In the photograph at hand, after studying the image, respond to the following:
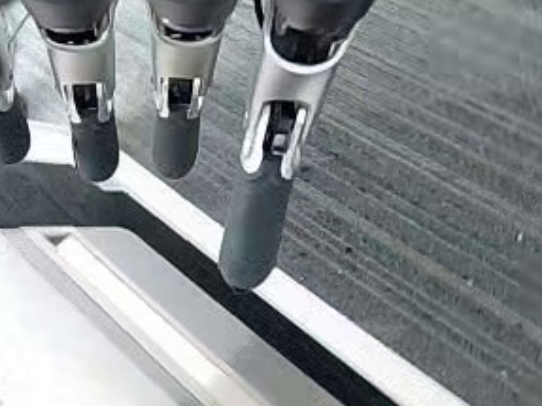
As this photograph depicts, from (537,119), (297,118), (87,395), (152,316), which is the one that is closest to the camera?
(297,118)

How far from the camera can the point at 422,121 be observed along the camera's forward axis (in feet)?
2.254

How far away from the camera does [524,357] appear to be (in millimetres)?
649

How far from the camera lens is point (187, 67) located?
0.157 meters

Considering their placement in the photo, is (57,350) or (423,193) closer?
(57,350)

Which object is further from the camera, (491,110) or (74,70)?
(491,110)

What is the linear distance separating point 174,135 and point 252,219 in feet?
0.175

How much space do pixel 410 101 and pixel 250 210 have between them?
57.8 cm

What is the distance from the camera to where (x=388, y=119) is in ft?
2.301

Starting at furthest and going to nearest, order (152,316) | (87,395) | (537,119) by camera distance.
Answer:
(537,119) > (152,316) > (87,395)

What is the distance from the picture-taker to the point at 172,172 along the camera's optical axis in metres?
0.198

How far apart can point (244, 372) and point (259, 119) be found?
37.1 cm

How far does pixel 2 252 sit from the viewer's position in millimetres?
436

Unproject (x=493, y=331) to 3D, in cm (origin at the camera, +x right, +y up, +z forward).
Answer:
(21.7, -13.2, 66.0)

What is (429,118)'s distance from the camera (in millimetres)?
684

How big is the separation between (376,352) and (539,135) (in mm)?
261

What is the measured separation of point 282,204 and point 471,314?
572mm

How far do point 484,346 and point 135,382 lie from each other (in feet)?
1.341

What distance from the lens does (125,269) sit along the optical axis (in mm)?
524

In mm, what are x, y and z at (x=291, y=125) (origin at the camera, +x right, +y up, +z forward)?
(4, 16, 134)

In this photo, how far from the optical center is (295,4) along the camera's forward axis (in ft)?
0.319

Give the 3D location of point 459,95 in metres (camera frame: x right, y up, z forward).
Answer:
(0.182, 0.105, 0.672)

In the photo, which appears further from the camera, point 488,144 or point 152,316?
point 488,144
